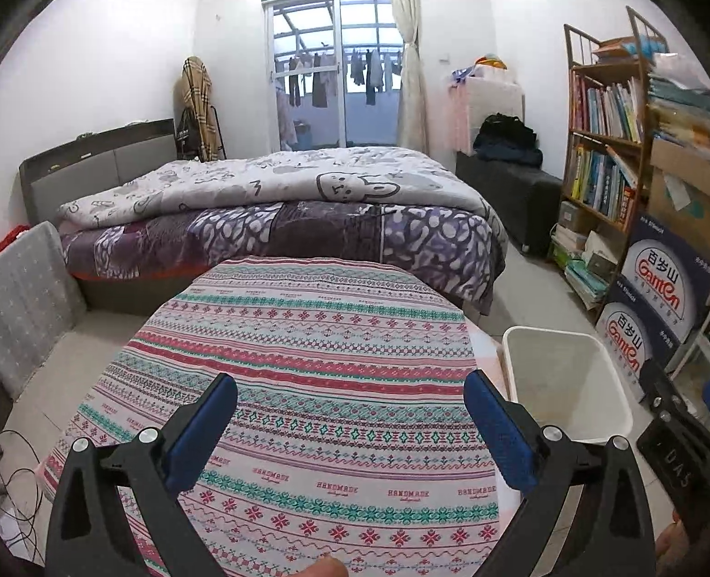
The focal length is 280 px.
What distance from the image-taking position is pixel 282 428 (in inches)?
11.43

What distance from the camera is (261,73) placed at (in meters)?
2.056

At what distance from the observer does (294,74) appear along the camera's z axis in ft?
6.902

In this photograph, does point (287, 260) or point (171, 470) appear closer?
point (171, 470)

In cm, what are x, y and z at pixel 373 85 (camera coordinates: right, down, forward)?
(17.6, -191.3, 214.7)

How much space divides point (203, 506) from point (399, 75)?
9.749 feet

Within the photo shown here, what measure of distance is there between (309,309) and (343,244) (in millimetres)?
224

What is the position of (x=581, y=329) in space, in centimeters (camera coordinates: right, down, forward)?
(82.6, 14.1, 77.2)

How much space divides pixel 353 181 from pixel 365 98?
2161 mm

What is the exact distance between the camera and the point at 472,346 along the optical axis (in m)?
0.400

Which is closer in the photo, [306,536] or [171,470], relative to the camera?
[171,470]

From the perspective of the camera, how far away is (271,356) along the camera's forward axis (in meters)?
0.389

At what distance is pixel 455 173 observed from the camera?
2384 mm

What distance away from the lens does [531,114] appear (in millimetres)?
1478

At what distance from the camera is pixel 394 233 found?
62.9 centimetres

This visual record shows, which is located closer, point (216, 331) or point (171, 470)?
point (171, 470)

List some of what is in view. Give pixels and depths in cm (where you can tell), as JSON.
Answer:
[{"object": "patterned tablecloth", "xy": [311, 342], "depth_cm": 41.5}, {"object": "bed", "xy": [282, 223], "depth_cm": 65.8}, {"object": "white waste bin", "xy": [579, 430]}, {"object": "person", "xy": [323, 574]}]

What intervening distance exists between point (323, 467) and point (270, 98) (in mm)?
2928
